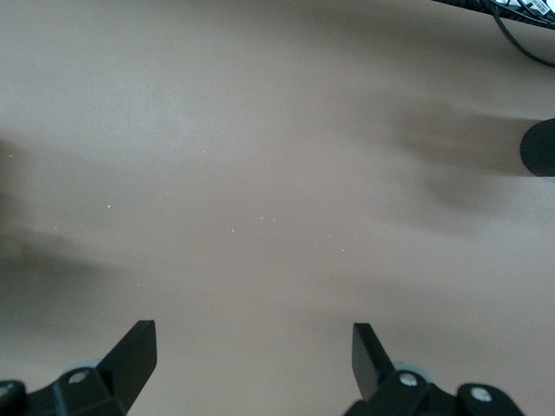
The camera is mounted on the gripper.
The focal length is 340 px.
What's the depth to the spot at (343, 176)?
0.575 m
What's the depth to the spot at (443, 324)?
0.595 m
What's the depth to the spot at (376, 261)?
0.586 m
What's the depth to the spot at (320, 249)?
0.585 m
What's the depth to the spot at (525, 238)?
0.582 m
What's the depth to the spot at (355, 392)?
0.605 m
